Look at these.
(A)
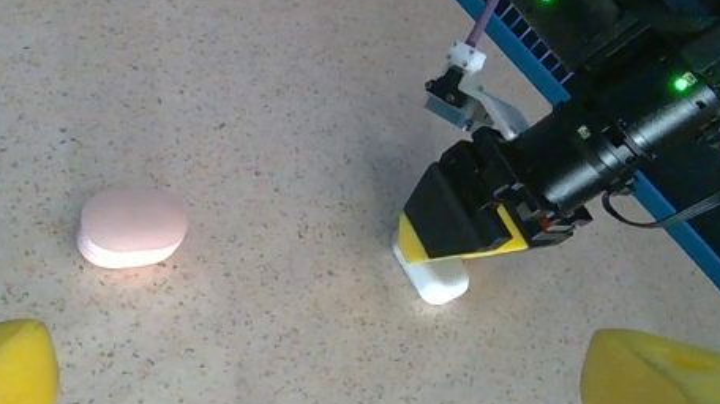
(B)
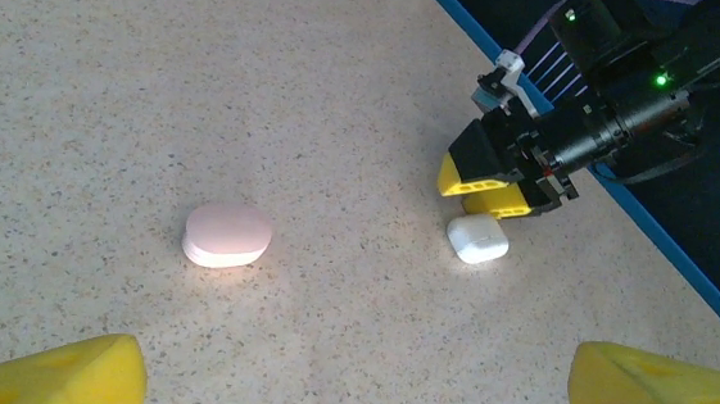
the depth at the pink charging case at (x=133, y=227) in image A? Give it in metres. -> 0.333
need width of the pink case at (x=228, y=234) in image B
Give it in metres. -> 0.058
